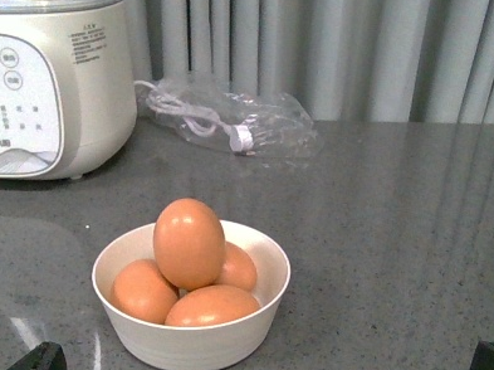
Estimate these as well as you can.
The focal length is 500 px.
Considering only the image's vertical axis, the way the white bowl seen at [192, 349] lies from the egg seen at [189, 242] is down.
From the camera's view, the hand is located, with respect to the egg seen at [189, 242], on the right.
